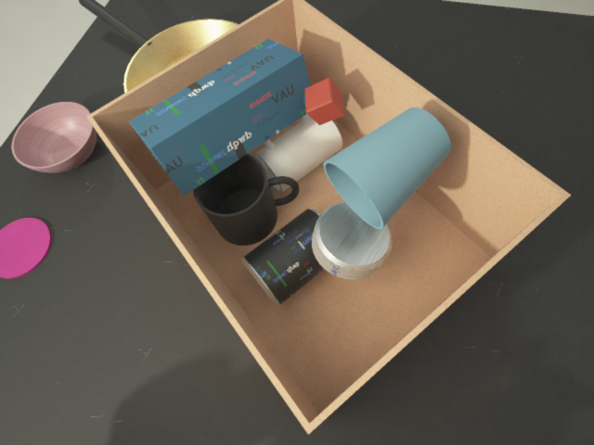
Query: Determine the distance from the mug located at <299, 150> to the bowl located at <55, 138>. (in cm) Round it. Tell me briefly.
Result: They're about 43 cm apart.
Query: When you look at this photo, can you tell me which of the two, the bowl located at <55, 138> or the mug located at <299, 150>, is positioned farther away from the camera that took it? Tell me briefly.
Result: The bowl, it's more distant.
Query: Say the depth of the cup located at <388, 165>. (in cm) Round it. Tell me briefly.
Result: Around 34 cm.
